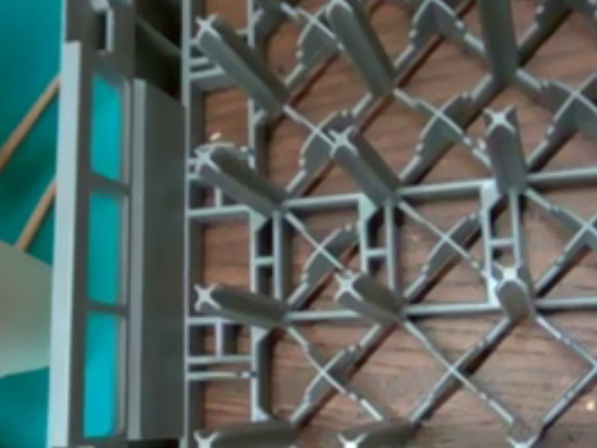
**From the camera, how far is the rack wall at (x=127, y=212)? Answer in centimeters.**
31.5 cm

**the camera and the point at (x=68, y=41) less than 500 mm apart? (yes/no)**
Yes

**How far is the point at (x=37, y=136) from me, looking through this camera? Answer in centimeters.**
41.5 cm

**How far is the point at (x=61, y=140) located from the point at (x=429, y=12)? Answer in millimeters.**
169 mm

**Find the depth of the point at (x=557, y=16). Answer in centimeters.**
32.9 cm

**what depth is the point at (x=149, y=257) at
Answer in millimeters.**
319 mm

